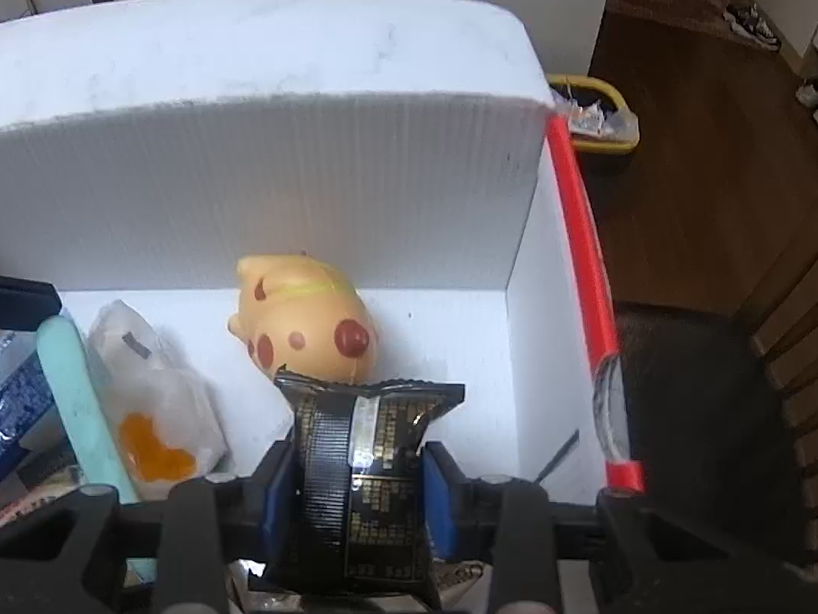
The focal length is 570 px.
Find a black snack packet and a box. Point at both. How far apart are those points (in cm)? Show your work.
Black snack packet: at (358, 438), depth ≈ 13.9 cm
Box: at (383, 137), depth ≈ 19.1 cm
Difference across the image ≈ 9.3 cm
Depth difference = 19.1 − 13.9 = 5.2 cm
Straight-line distance = √(difference across the image² + depth difference²) = √(9.3² + 5.2²) = 10.7 cm
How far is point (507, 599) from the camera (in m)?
0.061
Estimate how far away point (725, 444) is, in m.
0.526
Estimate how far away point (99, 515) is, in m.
0.080
